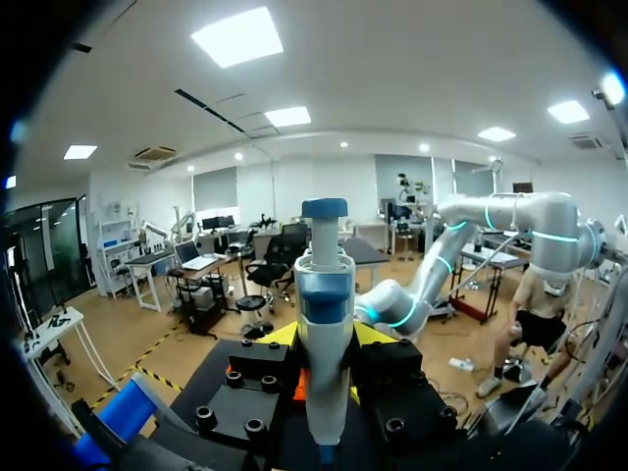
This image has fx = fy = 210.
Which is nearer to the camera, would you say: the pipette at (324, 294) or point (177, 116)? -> The closer one is the pipette at (324, 294).
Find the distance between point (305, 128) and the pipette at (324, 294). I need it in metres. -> It's about 3.752 m.
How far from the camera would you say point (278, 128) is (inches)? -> 120.2 in, roughly.
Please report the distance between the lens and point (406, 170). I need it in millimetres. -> Approximately 4945 mm.
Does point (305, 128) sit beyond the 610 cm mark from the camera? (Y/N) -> N.
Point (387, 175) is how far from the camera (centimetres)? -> Roughly 497.5 cm.
